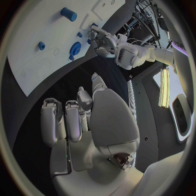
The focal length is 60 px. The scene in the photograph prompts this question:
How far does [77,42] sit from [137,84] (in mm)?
2700

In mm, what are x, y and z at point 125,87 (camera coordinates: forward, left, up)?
(2213, -1281, 363)

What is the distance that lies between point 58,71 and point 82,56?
0.194 metres

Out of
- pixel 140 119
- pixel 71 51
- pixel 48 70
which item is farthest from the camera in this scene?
pixel 140 119

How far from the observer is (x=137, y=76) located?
7.881 ft

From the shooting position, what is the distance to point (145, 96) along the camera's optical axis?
1.455 m

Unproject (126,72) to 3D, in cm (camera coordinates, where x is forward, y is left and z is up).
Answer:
(260.0, -164.3, 112.1)

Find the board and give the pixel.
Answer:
(36, 24)

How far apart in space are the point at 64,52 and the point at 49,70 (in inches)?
3.23

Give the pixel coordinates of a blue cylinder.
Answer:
(68, 14)

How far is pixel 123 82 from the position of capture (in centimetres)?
217.7

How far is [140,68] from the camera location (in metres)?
2.224

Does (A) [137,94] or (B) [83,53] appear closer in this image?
(B) [83,53]

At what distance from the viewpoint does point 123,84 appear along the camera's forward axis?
2.189 metres

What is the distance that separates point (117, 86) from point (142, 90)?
112.6 centimetres

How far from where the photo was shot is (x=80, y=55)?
1.003ft

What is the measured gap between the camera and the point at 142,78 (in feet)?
6.409

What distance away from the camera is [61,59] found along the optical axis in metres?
0.184

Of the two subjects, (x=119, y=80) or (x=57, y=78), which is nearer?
(x=57, y=78)
